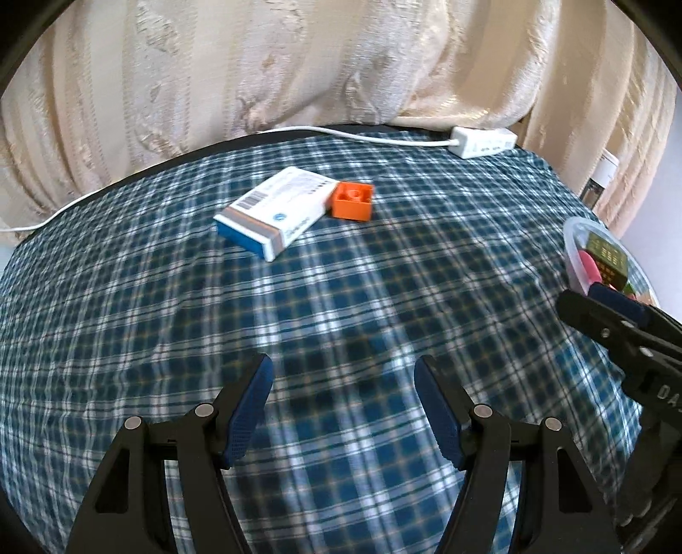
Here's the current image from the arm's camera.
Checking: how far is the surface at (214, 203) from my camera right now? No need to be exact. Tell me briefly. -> I'd estimate 24 centimetres.
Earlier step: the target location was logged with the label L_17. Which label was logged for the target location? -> The target location was logged as L_17.
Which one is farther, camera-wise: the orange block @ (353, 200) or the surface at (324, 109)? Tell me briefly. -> The surface at (324, 109) is the more distant one.
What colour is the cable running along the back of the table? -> The cable is white.
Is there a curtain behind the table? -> Yes, there is.
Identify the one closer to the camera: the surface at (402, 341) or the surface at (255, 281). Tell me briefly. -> The surface at (402, 341) is closer.
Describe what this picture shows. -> A robot's dark gripper fingers reach over a table with a checked cloth, on which sit a small carton, a toy-like block and a container of items, with a curtain behind.
